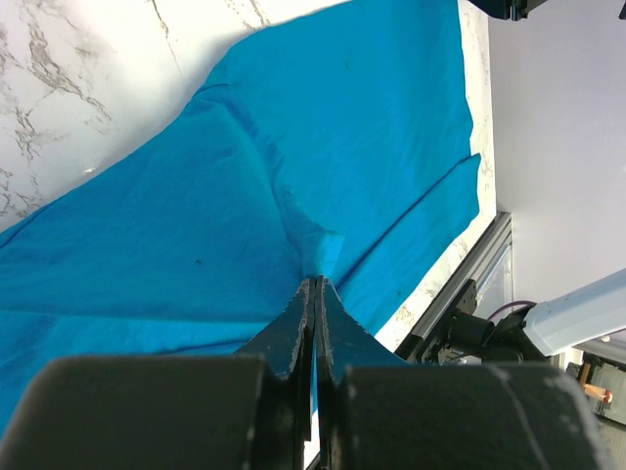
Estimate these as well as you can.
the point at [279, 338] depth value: 8.6 cm
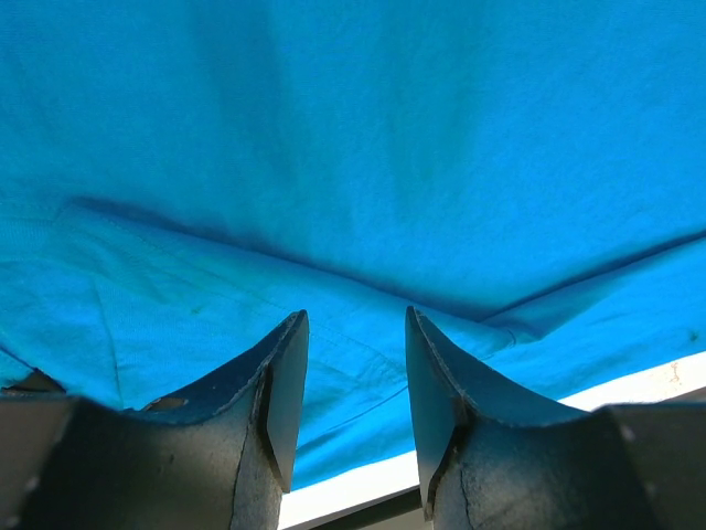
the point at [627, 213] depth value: 20.7 cm
